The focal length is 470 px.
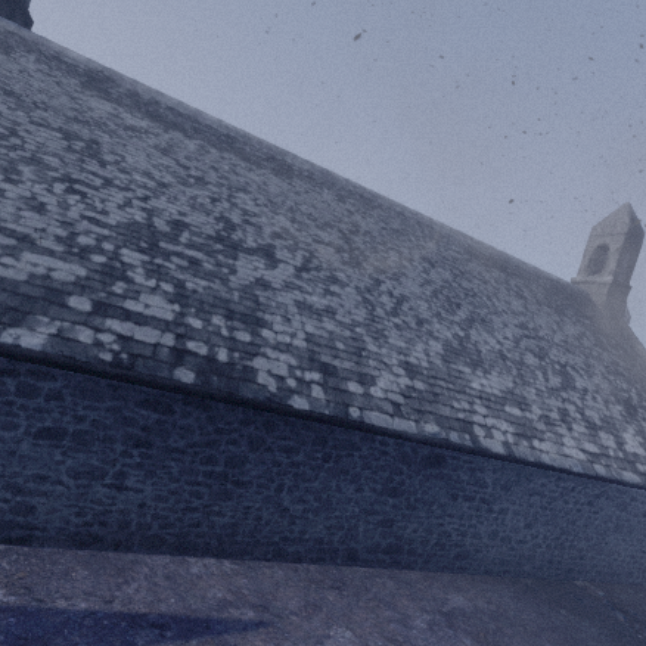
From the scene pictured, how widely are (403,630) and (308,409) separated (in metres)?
3.93

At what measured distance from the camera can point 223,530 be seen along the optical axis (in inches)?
315

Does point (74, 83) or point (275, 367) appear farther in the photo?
point (74, 83)

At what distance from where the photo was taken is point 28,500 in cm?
676

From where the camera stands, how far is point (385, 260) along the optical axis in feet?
43.4

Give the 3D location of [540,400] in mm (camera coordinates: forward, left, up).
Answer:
(12473, -5783, -2087)

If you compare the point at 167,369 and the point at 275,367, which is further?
the point at 275,367

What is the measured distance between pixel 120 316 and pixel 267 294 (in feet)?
9.97

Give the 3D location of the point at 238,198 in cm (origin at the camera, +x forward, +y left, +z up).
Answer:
(1167, 207, 301)

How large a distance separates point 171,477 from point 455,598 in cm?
609

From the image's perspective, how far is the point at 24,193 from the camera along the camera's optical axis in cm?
834

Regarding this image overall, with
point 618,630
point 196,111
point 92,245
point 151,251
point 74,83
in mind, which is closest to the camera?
point 92,245

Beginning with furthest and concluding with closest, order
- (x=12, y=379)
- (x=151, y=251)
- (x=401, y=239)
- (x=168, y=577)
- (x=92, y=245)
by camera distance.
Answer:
(x=401, y=239)
(x=151, y=251)
(x=92, y=245)
(x=168, y=577)
(x=12, y=379)

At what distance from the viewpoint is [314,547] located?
8771 mm

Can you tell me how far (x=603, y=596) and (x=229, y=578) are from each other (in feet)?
32.2

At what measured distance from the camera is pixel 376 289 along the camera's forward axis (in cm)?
1191

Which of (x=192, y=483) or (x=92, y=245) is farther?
(x=92, y=245)

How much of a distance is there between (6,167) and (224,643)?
8639 millimetres

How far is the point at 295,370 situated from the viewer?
8713mm

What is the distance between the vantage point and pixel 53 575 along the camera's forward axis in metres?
6.34

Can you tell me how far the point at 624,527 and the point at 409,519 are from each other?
7.20 meters

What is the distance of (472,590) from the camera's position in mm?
9672

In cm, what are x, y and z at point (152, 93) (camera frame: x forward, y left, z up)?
(1269, 447, 598)
